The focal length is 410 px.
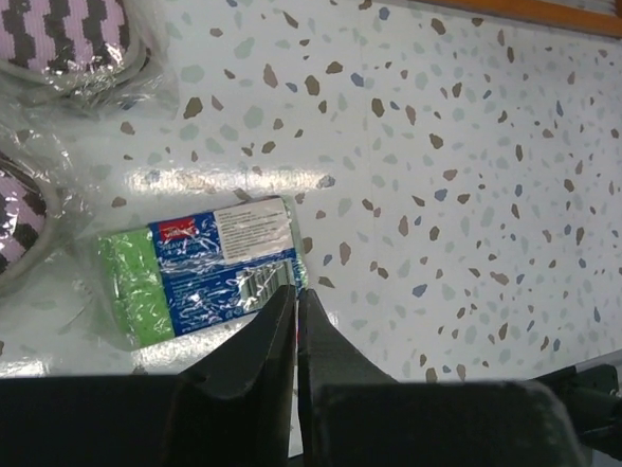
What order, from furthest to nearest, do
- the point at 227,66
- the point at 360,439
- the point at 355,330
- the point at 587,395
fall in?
the point at 587,395, the point at 355,330, the point at 227,66, the point at 360,439

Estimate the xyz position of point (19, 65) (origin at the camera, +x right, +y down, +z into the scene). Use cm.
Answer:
(-16.8, -9.7, 23.8)

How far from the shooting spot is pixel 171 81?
32.0cm

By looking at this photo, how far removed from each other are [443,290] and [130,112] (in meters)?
0.332

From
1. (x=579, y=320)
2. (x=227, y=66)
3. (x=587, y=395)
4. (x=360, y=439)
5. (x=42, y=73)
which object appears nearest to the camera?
(x=360, y=439)

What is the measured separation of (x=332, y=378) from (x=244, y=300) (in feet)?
0.799

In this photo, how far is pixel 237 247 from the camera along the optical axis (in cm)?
27.0

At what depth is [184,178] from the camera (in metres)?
0.322

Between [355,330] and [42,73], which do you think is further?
[355,330]

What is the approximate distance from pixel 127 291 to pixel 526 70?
507 mm

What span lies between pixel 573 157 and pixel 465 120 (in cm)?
19.2

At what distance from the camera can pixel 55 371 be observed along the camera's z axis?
0.282 metres

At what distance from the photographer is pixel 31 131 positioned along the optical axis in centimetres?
27.8

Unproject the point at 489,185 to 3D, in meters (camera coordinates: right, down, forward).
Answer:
(0.202, -0.054, 0.460)

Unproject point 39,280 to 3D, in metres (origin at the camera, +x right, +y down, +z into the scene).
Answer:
(-0.183, 0.031, 0.279)

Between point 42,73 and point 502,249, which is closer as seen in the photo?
point 42,73

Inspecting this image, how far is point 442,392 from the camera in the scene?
1.30 inches

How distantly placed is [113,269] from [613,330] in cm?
61.7

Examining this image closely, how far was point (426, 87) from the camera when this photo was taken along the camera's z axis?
42.8 cm

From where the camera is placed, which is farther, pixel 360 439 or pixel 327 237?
pixel 327 237

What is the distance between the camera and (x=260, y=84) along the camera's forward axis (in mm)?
351

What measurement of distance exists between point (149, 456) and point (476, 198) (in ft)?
1.529

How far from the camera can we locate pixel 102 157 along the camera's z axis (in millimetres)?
298
